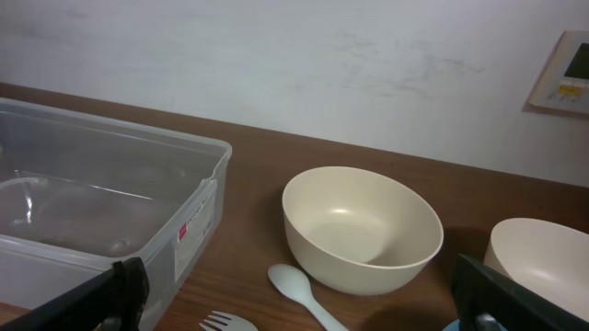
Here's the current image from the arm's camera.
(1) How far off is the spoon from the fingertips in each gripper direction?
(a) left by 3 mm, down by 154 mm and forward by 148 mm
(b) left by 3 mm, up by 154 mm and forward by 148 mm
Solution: a
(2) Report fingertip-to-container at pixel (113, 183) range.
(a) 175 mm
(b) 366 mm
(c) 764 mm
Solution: b
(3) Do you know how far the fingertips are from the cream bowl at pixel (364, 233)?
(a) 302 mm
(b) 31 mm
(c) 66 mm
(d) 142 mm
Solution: a
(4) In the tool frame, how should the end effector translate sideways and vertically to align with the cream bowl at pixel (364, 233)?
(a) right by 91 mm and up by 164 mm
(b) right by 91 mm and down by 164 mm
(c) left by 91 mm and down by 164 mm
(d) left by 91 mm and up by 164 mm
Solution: b
